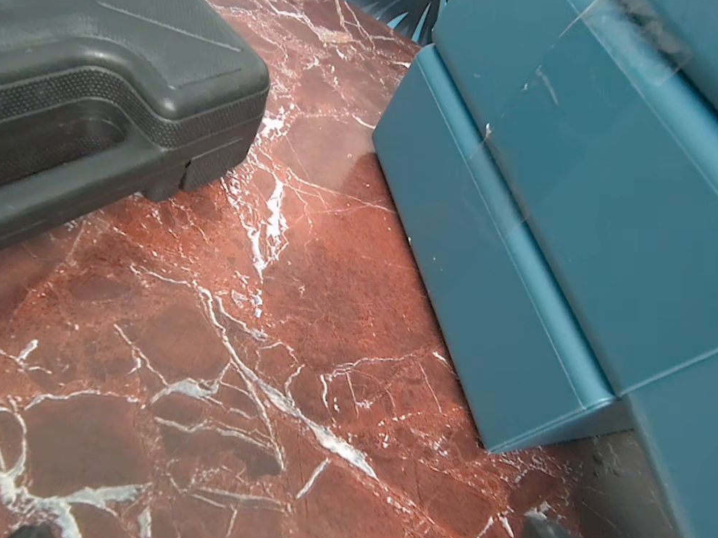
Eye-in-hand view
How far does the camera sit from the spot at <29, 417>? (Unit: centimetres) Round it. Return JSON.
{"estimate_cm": 17}
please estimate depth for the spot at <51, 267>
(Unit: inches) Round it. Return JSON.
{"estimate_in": 8}
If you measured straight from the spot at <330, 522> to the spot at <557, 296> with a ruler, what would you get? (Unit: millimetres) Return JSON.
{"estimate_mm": 128}
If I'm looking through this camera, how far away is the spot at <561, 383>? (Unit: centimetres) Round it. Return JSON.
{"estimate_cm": 21}
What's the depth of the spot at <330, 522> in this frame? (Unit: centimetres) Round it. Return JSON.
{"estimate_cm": 20}
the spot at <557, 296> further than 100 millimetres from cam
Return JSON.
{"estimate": true}
